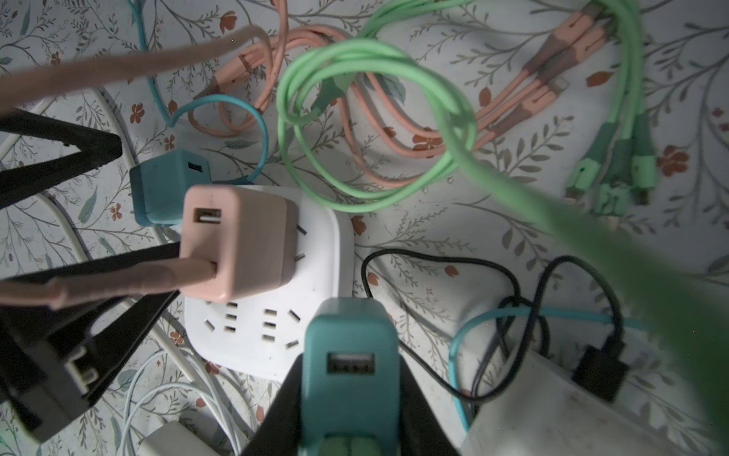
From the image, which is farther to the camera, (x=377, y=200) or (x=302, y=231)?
(x=377, y=200)

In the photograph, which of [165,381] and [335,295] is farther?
[165,381]

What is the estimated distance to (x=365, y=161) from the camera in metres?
0.16

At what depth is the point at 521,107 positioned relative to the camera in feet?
0.43

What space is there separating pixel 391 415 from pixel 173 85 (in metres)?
0.25

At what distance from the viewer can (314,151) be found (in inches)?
6.57

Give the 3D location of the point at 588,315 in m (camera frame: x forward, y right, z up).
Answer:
(0.116, 0.108, -0.040)

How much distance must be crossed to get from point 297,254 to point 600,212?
0.484ft

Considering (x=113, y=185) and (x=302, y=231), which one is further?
(x=113, y=185)

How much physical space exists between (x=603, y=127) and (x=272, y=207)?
0.516 ft

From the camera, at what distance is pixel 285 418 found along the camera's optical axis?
2.54 inches

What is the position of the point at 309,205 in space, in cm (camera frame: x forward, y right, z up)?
(12.9, -2.1, 0.8)

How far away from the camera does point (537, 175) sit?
131mm

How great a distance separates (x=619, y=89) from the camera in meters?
0.12

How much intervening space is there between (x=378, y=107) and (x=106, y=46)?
0.848 feet

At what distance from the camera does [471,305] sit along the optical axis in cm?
13.7

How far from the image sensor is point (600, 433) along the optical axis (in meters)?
0.09
